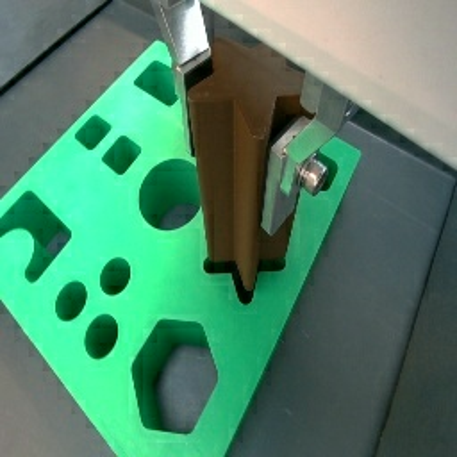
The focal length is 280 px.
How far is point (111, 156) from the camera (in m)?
0.248
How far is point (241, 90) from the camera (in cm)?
12.0
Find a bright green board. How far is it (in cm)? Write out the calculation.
Position in the image: (109, 331)
Edges: (20, 184), (283, 327)
Size in the image = √((283 - 20)² + (327 - 184)²) = 299 px
True size ≈ 22.9 cm
Distance from the camera = focal length · true size / size in the image = 280 · 22.9 / 299 = 21.4 cm
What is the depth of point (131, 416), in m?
0.160
